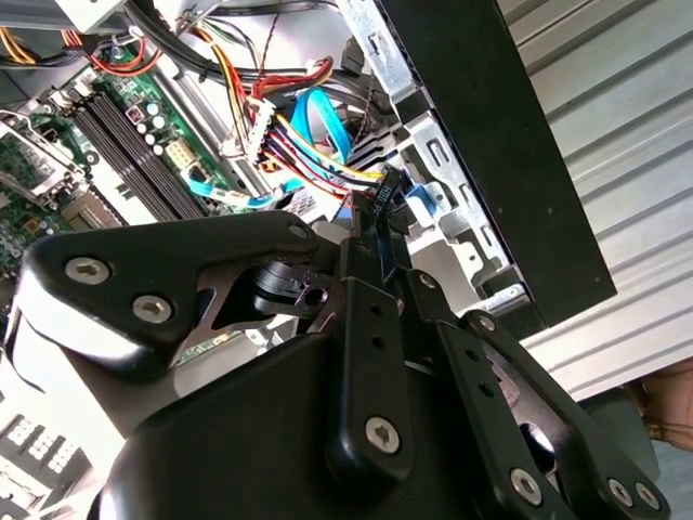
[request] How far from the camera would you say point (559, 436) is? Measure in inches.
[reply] The depth is 3.7 inches.
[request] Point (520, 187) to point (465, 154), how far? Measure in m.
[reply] Approximately 0.028 metres.
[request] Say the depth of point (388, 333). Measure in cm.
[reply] It's about 8.8 centimetres away.
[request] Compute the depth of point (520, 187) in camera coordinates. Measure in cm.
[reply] It's about 17.8 centimetres away.
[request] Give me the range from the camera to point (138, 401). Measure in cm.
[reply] 6.7 centimetres from the camera.
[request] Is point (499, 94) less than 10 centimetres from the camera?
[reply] no
